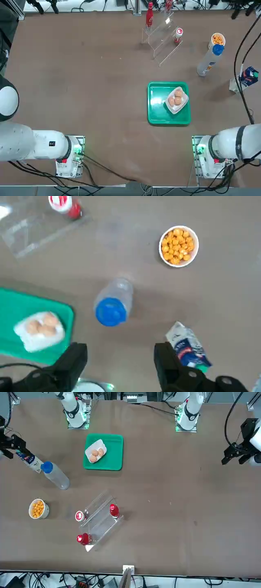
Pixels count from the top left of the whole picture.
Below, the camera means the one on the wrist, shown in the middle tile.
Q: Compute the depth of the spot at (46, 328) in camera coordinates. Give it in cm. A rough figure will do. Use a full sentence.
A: From where the picture was taken, the spot at (46, 328) is about 57 centimeters away.
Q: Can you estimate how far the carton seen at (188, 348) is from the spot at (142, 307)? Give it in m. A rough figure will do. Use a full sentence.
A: The spot at (142, 307) and the carton seen at (188, 348) are 0.21 meters apart.
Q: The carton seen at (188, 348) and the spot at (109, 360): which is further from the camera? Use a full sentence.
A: Between the carton seen at (188, 348) and the spot at (109, 360), the more distant from the lens is the spot at (109, 360).
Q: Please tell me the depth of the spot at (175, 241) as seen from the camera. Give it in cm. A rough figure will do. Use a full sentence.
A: From where the picture was taken, the spot at (175, 241) is about 47 centimeters away.
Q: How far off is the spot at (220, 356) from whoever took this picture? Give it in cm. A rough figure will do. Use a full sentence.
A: The depth of the spot at (220, 356) is 62 centimeters.
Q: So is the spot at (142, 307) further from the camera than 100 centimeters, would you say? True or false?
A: false
